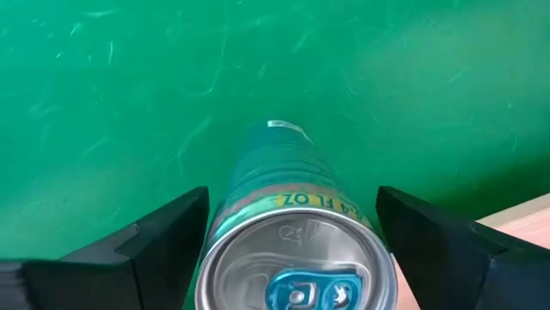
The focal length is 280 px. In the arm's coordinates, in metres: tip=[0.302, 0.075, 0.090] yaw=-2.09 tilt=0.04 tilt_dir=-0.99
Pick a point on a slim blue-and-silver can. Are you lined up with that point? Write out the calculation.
Slim blue-and-silver can: pixel (292, 184)
Going straight down, the gripper lands at: (301, 203)
Offset right in the picture ≈ -0.005 m
Offset up in the picture ≈ 0.015 m
Picture right, in the arm's axes = (cos(yaw), sin(yaw)) = (cos(-2.09), sin(-2.09)) = (-0.496, -0.868)
Picture up, in the arm's axes = (-sin(yaw), cos(yaw)) = (0.868, -0.496)
Move = offset right · picture right + offset up · picture up = -0.005 · (-0.496, -0.868) + 0.015 · (0.868, -0.496) = (0.015, -0.003) m
Target = tip + move = (0.302, 0.075) + (0.015, -0.003) = (0.317, 0.072) m
Distance to move = √(0.015² + (-0.003)²) = 0.015 m
Lined up (within 0.02 m)? 0.015 < 0.02, so yes
